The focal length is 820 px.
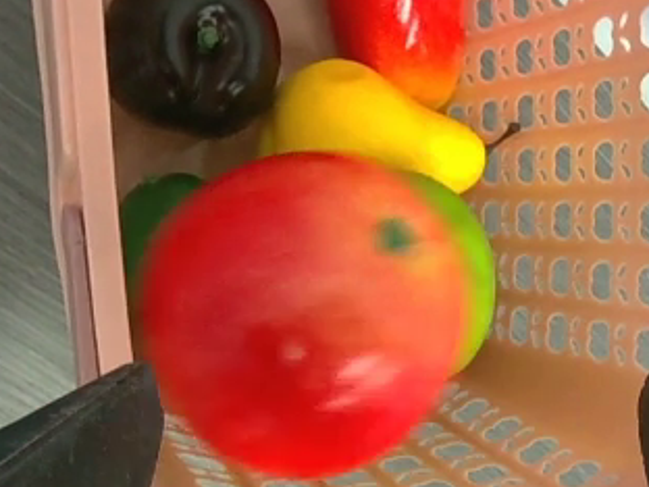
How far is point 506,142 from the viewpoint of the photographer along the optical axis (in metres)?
0.340

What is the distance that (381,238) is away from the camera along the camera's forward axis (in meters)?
0.208

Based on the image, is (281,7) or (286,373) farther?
(281,7)

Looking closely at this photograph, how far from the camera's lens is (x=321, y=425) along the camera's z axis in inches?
7.84

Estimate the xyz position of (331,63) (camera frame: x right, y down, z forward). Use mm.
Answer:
(3, -67, 312)

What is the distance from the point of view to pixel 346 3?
1.074 feet

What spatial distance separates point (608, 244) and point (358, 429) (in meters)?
0.136

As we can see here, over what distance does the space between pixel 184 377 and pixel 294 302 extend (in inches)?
1.33

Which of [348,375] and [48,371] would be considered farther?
[48,371]

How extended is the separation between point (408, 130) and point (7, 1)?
0.161 metres

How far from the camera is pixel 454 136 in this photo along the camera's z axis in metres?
0.315

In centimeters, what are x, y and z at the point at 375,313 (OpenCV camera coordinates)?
(1.3, 1.7, 20.0)

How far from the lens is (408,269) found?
208 mm

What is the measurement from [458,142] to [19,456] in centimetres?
24.0

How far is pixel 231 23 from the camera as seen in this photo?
0.976 feet

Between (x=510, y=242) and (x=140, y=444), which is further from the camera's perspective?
(x=510, y=242)

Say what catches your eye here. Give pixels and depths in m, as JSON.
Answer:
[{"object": "red-green fruit", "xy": [306, 311], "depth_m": 0.196}, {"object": "pink basket", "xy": [63, 103], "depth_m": 0.179}]

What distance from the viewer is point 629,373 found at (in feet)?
0.912
